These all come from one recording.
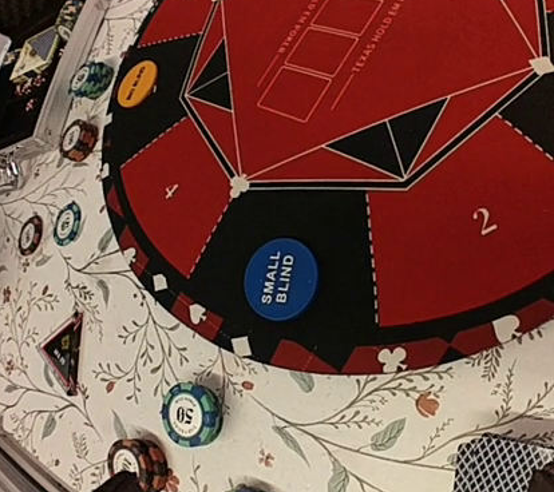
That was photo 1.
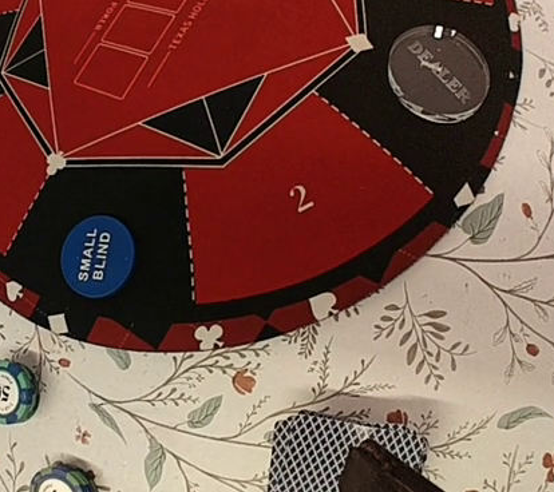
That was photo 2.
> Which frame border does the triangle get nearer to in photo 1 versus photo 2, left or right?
Right
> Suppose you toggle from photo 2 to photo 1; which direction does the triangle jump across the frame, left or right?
Right
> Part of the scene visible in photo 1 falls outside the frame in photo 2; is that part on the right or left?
Left
